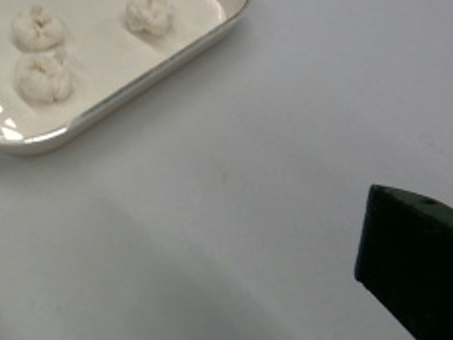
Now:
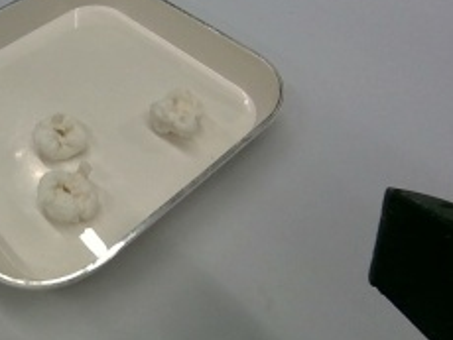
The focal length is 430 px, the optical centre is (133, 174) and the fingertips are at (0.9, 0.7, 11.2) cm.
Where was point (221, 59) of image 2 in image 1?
out of view
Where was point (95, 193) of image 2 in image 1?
[69, 77]
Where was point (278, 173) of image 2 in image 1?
[240, 70]
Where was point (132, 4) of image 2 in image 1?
out of view
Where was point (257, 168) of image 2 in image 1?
[220, 65]
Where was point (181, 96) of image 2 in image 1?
out of view
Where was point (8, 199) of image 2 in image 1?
out of view
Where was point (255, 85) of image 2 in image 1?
out of view
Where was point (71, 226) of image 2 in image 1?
[46, 106]
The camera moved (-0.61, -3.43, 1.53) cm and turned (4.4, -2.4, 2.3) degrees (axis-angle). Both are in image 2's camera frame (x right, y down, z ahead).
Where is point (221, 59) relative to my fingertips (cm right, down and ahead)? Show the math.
In image 1: out of view, so can't triangulate
Depth ≈ 21.1 cm
Right of the camera = (x − centre x) × depth / focal length = (221 − 133) × 21.1 / 430 = 4.3 cm
Down from the camera = (y − centre y) × depth / focal length = (59 − 174) × 21.1 / 430 = -5.6 cm
From the fingertips = (right, down, depth) − fingertips = (4.3, -5.6, 21.1) − (0.9, 0.7, 11.2) = (3.4, -6.3, 9.9) cm
Between the fingers? no
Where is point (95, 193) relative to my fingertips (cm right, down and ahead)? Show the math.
In image 1: (69, 77)
Lens distortion: small
With the camera's turn undone = (69, 77) rotated by (-4.4, 2.4, -2.3) degrees = (85, 114)
Disparity in y = 114 − 193 = -79 px
Pixels from centre = 114 − 174 = -60 px
Depth = (focal length × move down − pixels from centre × move ahead) / disparity = (430 × (-3.43) − (-60) × 1.53) / (-79) = (-1474.9 − (-91.8)) / (-79) = -1383.1 / (-79) = 17.5 cm
Right of the camera = (x − centre x) × depth / focal length = (95 − 133) × 17.5 / 430 = -1.5 cm
Down from the camera = (y − centre y) × depth / focal length = (193 − 174) × 17.5 / 430 = 0.8 cm
From the fingertips = (right, down, depth) − fingertips = (-1.5, 0.8, 17.5) − (0.9, 0.7, 11.2) = (-2.4, 0.1, 6.3) cm
Between the fingers? no
